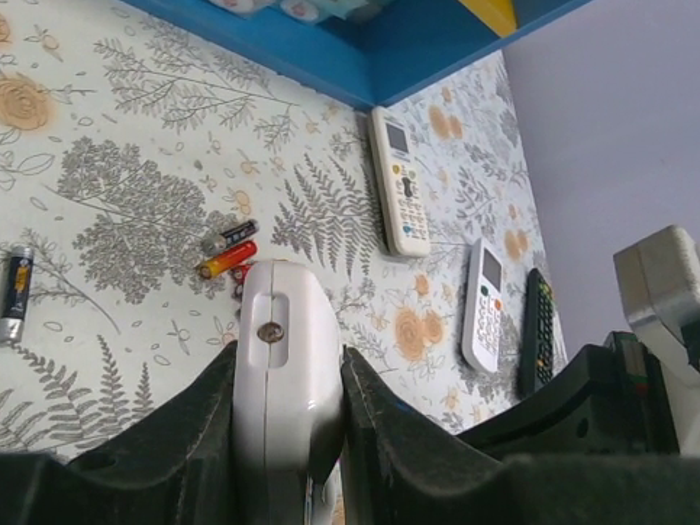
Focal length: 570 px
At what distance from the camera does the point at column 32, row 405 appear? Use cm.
23.4 cm
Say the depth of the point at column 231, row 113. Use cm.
38.1 cm
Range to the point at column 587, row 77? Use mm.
838 mm
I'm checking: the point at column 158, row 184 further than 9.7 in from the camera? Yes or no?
yes
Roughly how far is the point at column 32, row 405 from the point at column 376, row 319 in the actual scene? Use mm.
270 mm
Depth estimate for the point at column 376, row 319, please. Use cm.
45.2 cm
